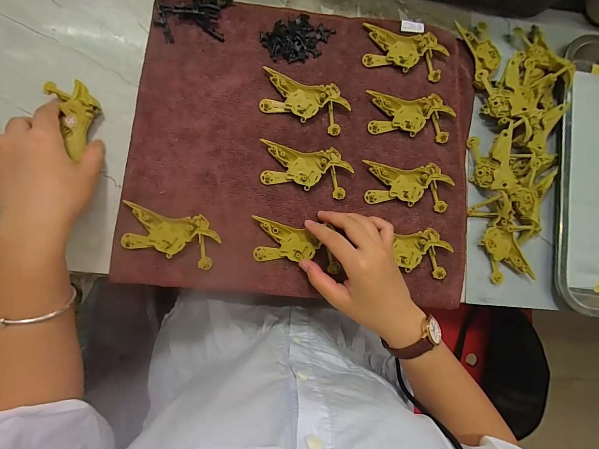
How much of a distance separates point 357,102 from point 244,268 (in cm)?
23.5

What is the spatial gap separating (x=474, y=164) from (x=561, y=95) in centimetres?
14.1

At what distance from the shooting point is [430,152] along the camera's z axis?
34.8 centimetres

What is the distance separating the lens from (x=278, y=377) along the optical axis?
266mm

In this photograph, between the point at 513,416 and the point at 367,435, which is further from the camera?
the point at 513,416

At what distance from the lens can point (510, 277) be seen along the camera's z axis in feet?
1.155

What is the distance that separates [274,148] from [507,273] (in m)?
0.316

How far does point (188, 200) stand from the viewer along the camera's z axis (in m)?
0.321

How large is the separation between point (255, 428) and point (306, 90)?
0.327 metres

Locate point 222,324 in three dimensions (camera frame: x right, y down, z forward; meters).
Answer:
(-0.102, 0.133, 0.383)

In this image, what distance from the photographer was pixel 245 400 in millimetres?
230

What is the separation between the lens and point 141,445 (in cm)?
20.2

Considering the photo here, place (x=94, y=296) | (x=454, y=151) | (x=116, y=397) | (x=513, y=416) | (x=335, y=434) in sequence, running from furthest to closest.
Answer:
(x=513, y=416)
(x=116, y=397)
(x=94, y=296)
(x=454, y=151)
(x=335, y=434)

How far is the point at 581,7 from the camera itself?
37.7 centimetres

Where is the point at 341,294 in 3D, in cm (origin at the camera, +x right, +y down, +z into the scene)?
(4.1, 6.8, 28.2)

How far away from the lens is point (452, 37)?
355mm

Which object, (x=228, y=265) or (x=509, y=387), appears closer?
(x=228, y=265)

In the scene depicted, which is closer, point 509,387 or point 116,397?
point 116,397

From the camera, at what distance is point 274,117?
337 millimetres

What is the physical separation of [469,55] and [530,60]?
0.068 m

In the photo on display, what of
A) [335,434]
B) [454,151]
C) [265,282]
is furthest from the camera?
[454,151]

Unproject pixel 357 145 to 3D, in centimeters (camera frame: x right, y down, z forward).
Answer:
(6.9, -9.3, 34.2)

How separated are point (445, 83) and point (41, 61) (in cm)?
47.1
